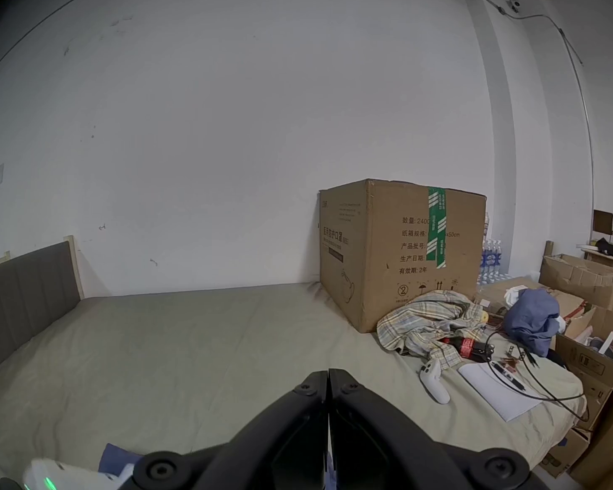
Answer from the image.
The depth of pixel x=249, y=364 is 0.580 m.
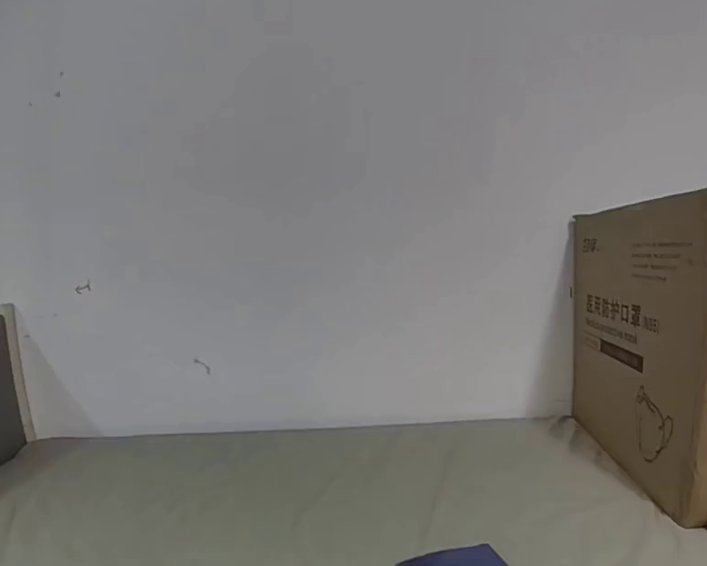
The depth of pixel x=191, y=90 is 1.240 m.
